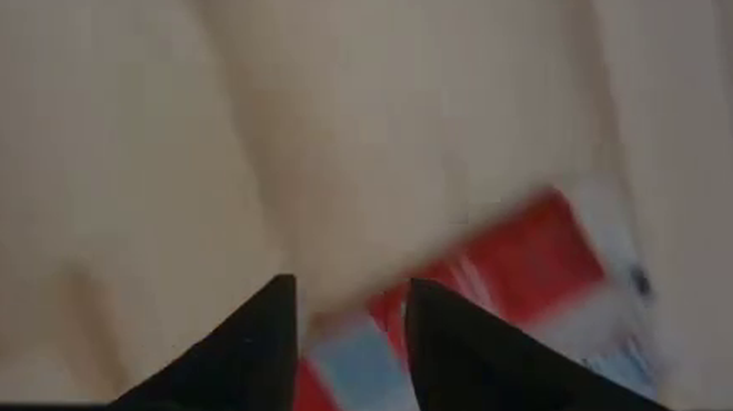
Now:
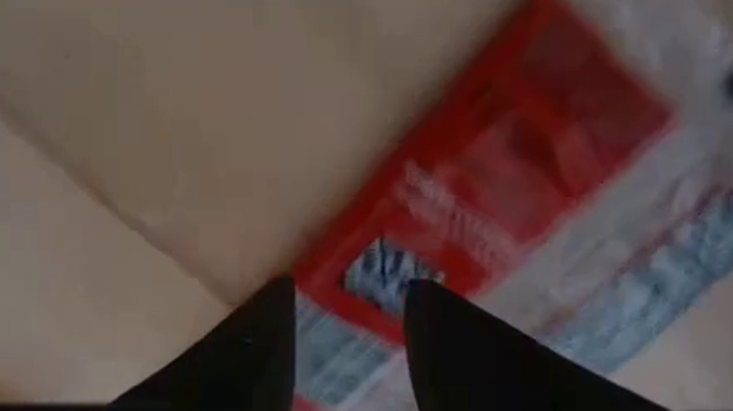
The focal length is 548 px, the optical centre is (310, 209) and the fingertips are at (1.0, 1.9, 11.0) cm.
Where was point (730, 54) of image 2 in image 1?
[632, 257]
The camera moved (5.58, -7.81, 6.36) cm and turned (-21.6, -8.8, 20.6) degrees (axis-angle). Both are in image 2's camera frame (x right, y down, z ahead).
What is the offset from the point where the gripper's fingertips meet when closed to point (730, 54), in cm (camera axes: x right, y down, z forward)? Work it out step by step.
Match in image 1: (632, 257)
Lens distortion: small
With the camera's turn undone = (632, 257) rotated by (21.6, 8.8, -20.6) degrees = (747, -120)
Parallax in y = -120 - 54 = -174 px
Pixels from centre = -120 - 209 = -329 px
Depth = (focal length * move down - pixels from centre * move ahead) / parallax = (548 * (-7.81) - (-329) * 6.36) / (-174) = (-4279.88 - (-2092.44)) / (-174) = -2187.44 / (-174) = 12.6 cm
Right of the camera = (x - centre x) * depth / focal length = (730 - 310) * 12.6 / 548 = 9.7 cm
Down from the camera = (y - centre y) * depth / focal length = (54 - 209) * 12.6 / 548 = -3.6 cm
Offset = (right, down, depth) - fingertips = (9.7, -3.6, 12.6) - (1.0, 1.9, 11.0) = (8.7, -5.5, 1.6) cm
If I closed now, would that point be between the fingertips? no
